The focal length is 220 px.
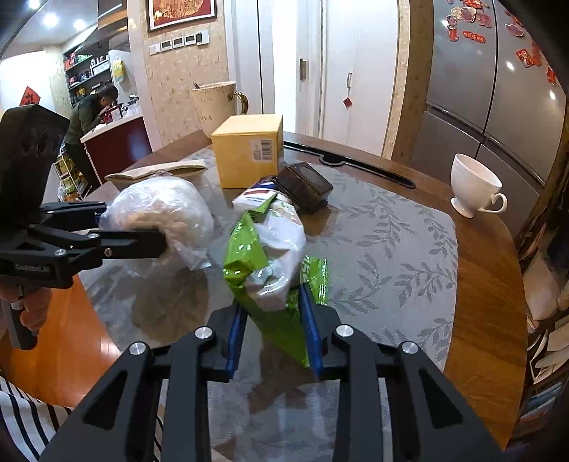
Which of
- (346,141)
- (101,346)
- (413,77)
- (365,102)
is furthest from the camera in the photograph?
(346,141)

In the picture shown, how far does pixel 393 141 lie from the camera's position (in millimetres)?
1033

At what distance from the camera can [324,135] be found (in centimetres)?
170.0

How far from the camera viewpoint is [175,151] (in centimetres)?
36.8

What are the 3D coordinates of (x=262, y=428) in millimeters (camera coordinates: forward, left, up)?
(95, 8, -113)

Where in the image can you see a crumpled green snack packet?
[263,256]

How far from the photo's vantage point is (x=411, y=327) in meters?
0.132

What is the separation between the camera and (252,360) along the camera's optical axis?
128mm

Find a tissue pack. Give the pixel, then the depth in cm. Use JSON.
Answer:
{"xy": [256, 194], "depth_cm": 20.0}

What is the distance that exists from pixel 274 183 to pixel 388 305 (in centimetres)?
14.7

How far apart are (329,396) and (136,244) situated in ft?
0.506

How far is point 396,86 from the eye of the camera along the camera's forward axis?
0.816m

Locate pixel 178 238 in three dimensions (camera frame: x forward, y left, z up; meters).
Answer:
(0.134, 0.064, 0.001)

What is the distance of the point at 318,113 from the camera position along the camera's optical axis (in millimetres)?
1601

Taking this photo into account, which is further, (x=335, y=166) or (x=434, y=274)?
(x=335, y=166)

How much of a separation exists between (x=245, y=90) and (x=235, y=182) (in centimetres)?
168.7

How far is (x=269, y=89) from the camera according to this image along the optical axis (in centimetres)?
151.9

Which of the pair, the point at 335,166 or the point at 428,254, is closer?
the point at 428,254

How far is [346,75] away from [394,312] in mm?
1649
